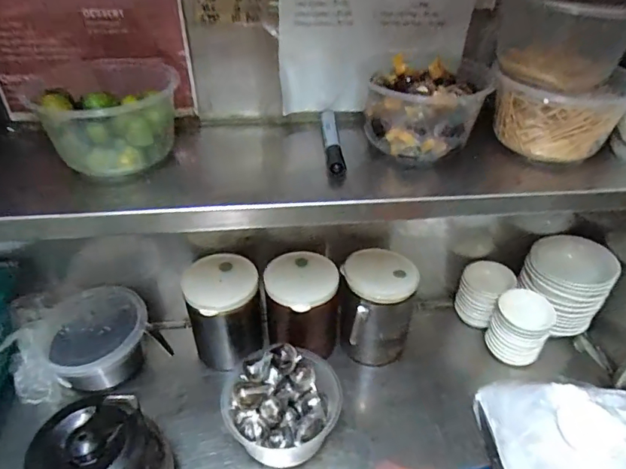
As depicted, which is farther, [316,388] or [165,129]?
[316,388]

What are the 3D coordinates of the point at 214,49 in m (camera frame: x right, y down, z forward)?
(-0.107, -0.199, 0.502)

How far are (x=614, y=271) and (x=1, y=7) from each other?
2.621 feet

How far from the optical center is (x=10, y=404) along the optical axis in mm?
611

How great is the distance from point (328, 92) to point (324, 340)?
0.344 meters

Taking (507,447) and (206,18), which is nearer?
(206,18)

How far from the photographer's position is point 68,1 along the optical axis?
467mm

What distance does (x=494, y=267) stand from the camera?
714 mm

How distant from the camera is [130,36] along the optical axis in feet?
1.613

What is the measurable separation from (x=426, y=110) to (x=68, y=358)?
21.67 inches

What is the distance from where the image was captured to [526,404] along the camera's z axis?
0.611m

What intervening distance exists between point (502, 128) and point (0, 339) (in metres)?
0.668

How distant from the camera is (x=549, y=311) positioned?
2.110ft

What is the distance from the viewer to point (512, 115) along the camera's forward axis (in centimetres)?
47.3

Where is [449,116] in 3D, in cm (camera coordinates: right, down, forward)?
(12.9, -11.1, 44.0)

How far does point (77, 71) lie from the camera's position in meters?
0.508

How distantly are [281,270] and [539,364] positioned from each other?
393 mm

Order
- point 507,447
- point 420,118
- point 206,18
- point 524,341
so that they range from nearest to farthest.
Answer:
point 420,118, point 206,18, point 507,447, point 524,341

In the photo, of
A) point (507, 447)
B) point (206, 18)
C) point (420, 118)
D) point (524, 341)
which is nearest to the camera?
point (420, 118)

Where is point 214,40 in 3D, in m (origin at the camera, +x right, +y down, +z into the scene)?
(-0.105, -0.207, 0.496)

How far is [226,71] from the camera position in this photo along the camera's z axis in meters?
0.516

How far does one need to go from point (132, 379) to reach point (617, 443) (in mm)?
640

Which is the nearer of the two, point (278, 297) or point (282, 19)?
point (282, 19)
